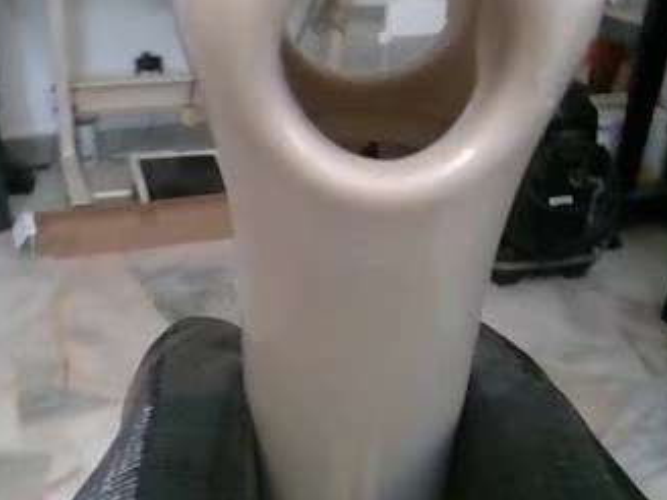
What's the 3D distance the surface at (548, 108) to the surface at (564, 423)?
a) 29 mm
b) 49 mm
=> a
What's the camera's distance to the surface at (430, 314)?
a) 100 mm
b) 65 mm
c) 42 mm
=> b
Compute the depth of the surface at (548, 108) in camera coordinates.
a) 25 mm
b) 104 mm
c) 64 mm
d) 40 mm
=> c
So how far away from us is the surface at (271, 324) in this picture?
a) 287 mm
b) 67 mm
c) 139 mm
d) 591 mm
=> b
